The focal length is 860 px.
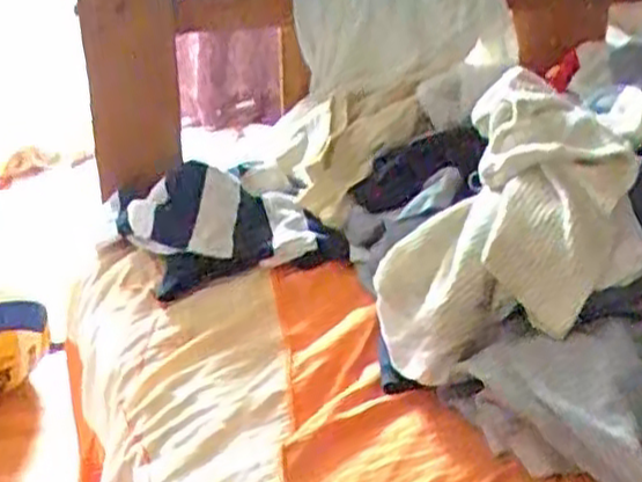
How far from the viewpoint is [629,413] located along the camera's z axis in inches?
19.55

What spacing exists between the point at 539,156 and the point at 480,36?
0.36 m

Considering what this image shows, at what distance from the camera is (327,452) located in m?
0.54

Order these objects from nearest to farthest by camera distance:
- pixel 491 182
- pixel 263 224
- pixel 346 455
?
pixel 346 455
pixel 491 182
pixel 263 224

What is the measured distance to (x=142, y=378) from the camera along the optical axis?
631mm

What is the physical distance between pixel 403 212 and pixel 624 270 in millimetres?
224

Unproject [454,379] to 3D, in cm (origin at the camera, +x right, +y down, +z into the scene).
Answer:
(8.9, 9.2, 57.5)

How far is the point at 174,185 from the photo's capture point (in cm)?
74.1

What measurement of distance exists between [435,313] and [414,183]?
20.3 centimetres

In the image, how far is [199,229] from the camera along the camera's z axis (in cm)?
77.1

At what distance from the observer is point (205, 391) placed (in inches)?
23.74

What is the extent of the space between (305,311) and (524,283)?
184 millimetres

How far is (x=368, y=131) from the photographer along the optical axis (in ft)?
2.66

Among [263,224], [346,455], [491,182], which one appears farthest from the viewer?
[263,224]

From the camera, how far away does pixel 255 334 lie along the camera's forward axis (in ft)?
2.20

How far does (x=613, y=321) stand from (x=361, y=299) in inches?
8.67

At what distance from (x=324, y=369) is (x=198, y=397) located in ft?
0.30

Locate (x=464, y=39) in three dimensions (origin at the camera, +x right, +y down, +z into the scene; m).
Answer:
(0.152, -0.212, 0.912)

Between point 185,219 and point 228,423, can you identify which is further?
point 185,219

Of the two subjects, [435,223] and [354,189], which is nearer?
[435,223]

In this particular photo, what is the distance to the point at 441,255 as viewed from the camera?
0.61 metres

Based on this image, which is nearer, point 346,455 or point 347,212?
point 346,455

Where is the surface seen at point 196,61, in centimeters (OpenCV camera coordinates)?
(-31.5, -45.1, 215.5)
